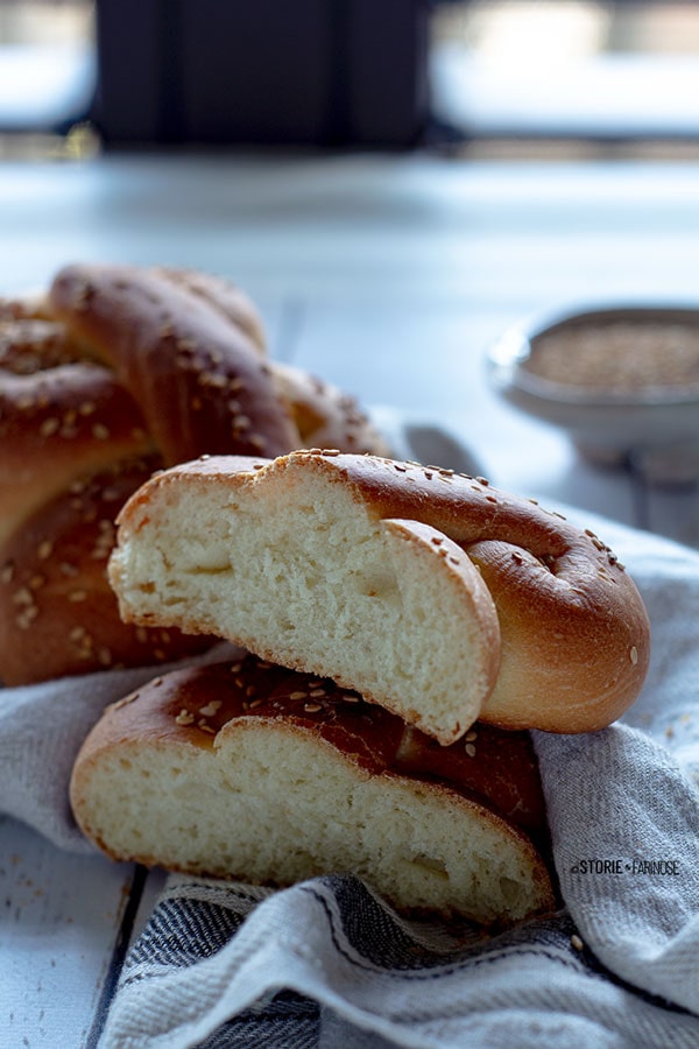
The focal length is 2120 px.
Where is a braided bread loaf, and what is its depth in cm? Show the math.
Position in the image: (389, 585)
Endpoints: (119, 520), (645, 650)
Apparent size = √((645 - 119)² + (650 - 520)²) = 542 px
Real size ≈ 12.1 cm
Depth = focal length × real size / apparent size = 2120 × 12.1 / 542 = 47.3 cm
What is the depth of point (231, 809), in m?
0.504
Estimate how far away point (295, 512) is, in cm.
47.2
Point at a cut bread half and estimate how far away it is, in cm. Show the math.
Position in the image: (309, 793)
Endpoints: (85, 747), (536, 849)
Apparent size = √((536 - 85)² + (849 - 747)²) = 462 px
Real size ≈ 10.8 cm
Depth = focal length × real size / apparent size = 2120 × 10.8 / 462 = 49.6 cm
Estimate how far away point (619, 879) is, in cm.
46.8
